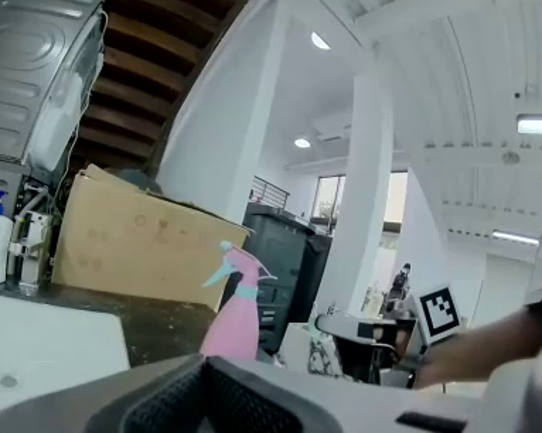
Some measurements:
- dist the spot at pixel (70, 108) to the spot @ (235, 313)? Reply in plain English.
- Straight-line distance, the spot at pixel (70, 108) to the spot @ (235, 313): 40.8 inches.
- 10 inches — is the spot at pixel (70, 108) closer than that to the camera? Reply YES or NO.
- NO.
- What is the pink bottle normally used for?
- It is normally used for spraying liquid, such as water or cleaner.
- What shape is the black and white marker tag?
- The tag is square.
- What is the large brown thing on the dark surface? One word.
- Box
